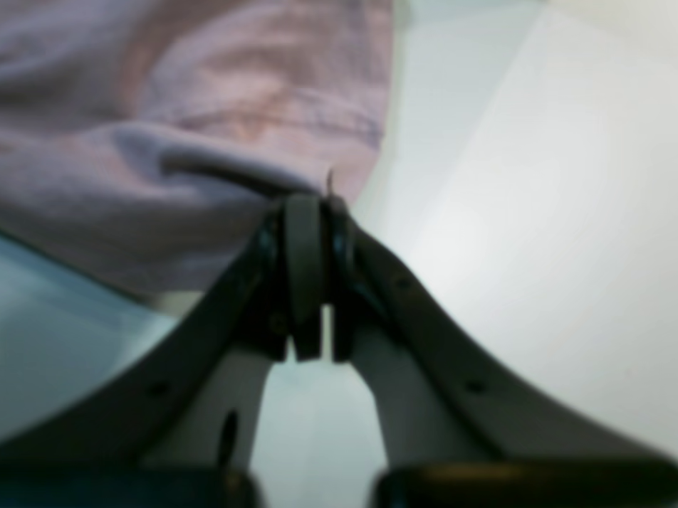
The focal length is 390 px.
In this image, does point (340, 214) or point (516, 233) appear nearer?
point (340, 214)

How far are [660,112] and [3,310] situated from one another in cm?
42.4

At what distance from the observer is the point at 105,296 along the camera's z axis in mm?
175

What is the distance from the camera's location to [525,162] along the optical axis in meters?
0.252

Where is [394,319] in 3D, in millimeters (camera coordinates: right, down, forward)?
(10, 12, 74)

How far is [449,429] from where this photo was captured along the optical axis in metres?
0.056

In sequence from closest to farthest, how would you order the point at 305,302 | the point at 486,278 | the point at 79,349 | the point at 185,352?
the point at 185,352, the point at 305,302, the point at 79,349, the point at 486,278

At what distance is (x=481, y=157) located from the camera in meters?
0.244

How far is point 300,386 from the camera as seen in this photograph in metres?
0.197

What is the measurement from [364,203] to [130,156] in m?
0.119

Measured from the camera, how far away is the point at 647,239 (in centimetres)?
27.3

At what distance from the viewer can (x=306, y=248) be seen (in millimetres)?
93

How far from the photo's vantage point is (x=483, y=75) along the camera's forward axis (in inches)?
9.97

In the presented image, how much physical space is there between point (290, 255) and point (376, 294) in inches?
0.91

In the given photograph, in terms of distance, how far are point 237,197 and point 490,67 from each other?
0.661ft

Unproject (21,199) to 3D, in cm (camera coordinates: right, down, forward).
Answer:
(-11.6, -2.0, 13.6)

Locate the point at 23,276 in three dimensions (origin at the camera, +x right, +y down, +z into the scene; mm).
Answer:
(-142, 10, 167)

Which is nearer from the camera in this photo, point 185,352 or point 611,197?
point 185,352

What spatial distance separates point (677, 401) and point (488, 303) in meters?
0.152

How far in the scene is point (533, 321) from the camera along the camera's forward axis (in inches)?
9.39

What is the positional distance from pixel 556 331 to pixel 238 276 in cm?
22.3

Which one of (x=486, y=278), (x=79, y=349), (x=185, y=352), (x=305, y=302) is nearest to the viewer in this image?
(x=185, y=352)
